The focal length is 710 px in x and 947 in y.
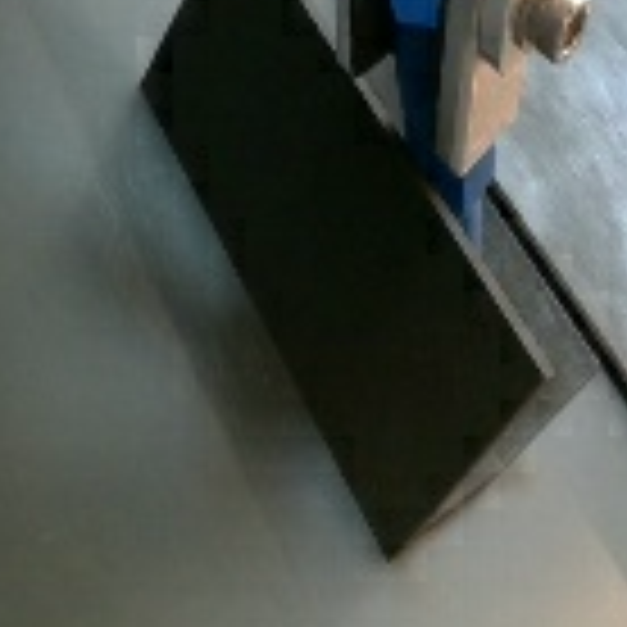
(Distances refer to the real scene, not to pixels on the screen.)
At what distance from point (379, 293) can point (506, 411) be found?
0.034 meters

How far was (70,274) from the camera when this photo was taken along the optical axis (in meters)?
0.144

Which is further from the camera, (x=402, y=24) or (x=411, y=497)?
(x=411, y=497)

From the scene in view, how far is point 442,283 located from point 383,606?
0.171 ft

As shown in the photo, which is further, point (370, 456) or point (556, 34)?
point (370, 456)

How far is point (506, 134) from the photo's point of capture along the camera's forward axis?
392 millimetres

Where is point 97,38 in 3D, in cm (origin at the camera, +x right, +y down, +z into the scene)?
(-6.0, -5.8, 20.1)

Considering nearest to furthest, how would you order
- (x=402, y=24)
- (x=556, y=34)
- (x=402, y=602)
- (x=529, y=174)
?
(x=556, y=34)
(x=402, y=24)
(x=402, y=602)
(x=529, y=174)

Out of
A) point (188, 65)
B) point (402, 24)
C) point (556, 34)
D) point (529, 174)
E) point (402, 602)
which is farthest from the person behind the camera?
point (529, 174)

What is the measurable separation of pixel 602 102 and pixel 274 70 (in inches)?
11.46

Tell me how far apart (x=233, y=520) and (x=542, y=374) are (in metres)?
0.063

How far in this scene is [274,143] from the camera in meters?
0.175

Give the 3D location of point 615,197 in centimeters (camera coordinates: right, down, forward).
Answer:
(16.7, -4.8, 37.8)

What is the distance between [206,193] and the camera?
18.9cm

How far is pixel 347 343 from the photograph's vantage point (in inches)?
6.51

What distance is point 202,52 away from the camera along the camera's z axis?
18.8 centimetres

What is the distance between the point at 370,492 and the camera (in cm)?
16.4

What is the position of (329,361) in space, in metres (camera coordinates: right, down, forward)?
(0.004, 0.008, 0.169)

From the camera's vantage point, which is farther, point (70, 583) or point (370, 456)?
point (370, 456)

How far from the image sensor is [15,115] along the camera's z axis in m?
0.159

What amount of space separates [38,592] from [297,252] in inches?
3.34

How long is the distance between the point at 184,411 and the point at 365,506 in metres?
0.046

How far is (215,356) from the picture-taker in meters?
0.160
